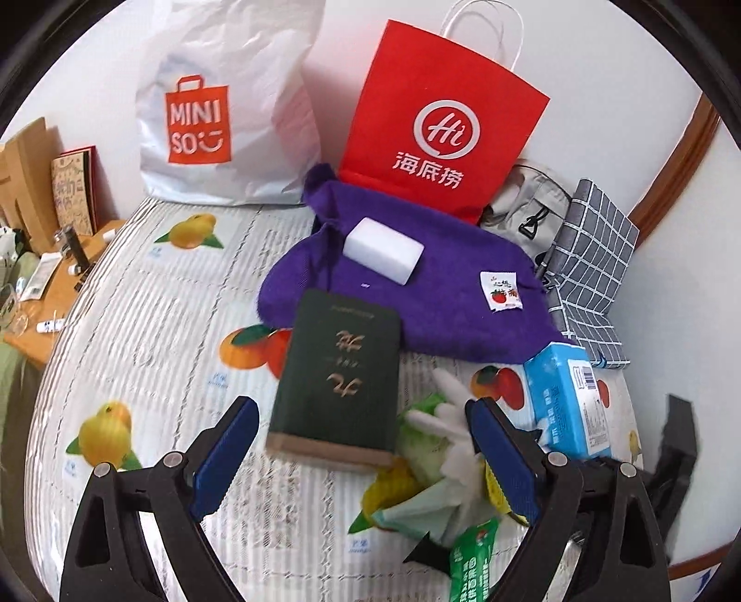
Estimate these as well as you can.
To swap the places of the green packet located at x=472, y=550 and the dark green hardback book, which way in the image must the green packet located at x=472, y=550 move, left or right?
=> Left.
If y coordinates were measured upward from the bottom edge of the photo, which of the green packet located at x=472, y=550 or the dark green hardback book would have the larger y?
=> The dark green hardback book.
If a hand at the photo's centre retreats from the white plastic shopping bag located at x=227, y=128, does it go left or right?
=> Right.
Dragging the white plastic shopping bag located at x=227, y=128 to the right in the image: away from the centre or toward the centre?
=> Toward the centre.
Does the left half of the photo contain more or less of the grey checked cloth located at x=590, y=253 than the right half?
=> Less.
